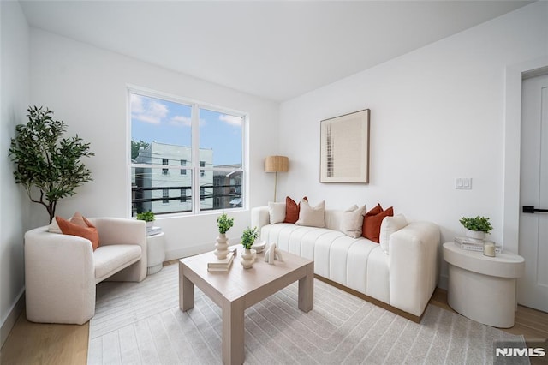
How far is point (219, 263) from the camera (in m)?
1.66
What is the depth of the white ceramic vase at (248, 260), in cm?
171.6
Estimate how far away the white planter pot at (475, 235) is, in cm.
185.2
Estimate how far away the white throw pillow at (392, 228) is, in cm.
202.1
